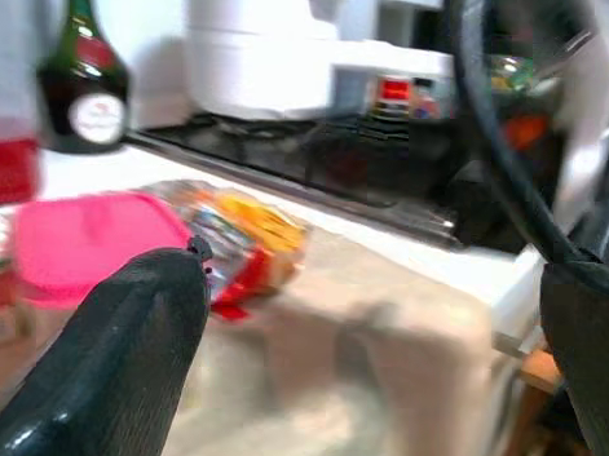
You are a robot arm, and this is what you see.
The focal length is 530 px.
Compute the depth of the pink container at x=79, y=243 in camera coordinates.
Around 8.5 in.
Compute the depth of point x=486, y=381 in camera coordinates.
Around 12.5 in.
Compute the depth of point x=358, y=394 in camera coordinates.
Around 9.3 in.
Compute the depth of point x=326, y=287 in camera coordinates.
Around 12.9 in.
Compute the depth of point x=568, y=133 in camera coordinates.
Around 6.0 in.
